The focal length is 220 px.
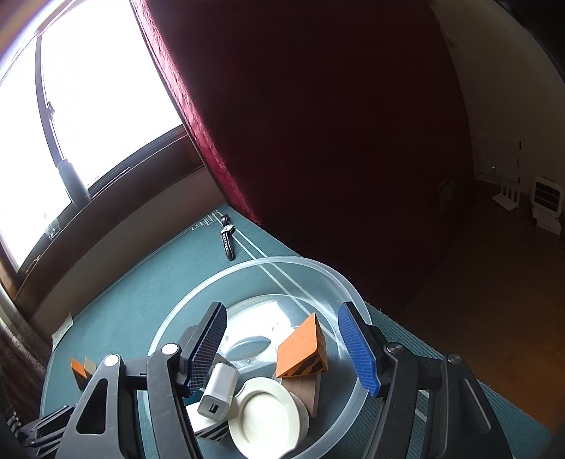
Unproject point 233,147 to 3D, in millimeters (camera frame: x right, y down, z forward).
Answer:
(-94, -189, 369)

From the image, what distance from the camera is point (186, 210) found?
597 mm

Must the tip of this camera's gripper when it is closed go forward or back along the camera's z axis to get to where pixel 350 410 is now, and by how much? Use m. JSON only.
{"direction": "back", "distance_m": 0.031}

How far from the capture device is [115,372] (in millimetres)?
53

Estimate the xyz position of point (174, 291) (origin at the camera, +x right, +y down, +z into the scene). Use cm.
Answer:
(-18.9, 7.3, 33.6)

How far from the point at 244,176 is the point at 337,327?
324 millimetres

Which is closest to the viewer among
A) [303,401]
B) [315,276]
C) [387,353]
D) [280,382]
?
[387,353]

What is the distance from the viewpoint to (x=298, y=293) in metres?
0.23

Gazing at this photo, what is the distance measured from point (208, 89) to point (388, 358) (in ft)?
1.46

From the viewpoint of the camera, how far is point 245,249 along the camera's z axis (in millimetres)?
350

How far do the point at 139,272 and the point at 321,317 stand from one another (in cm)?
48.0

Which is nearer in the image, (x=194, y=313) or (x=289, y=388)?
(x=289, y=388)

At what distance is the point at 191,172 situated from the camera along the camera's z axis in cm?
57.3

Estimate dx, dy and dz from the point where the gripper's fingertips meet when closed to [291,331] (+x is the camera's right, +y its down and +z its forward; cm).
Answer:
(0.6, 4.3, 7.0)

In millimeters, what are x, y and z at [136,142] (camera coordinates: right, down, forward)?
(-518, -372, 566)

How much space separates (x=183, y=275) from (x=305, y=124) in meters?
0.39

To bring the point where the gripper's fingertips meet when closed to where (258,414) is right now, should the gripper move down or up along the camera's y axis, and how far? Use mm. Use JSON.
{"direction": "down", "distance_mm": 79}

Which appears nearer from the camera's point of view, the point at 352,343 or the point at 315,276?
the point at 352,343

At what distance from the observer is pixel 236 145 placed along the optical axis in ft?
1.21

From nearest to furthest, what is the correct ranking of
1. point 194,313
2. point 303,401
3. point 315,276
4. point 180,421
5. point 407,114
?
point 180,421 → point 303,401 → point 315,276 → point 194,313 → point 407,114

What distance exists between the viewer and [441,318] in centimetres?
64.5

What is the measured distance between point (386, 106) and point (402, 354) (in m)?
0.67

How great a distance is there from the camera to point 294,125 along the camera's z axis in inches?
15.59

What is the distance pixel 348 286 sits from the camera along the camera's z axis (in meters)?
0.18

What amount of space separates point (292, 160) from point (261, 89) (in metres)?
0.16

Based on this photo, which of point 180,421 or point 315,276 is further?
point 315,276

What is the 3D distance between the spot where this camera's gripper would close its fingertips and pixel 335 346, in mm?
76
